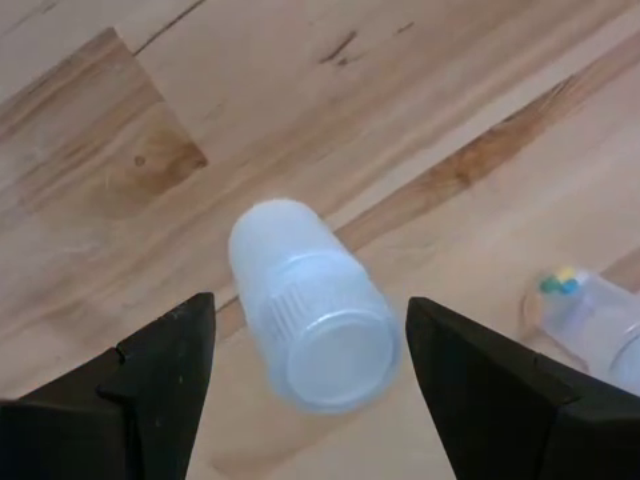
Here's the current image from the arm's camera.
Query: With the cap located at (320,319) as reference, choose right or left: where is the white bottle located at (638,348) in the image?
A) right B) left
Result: A) right
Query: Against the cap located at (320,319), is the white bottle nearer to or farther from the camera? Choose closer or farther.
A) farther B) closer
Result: A) farther
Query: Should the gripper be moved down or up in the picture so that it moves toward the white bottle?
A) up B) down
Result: B) down
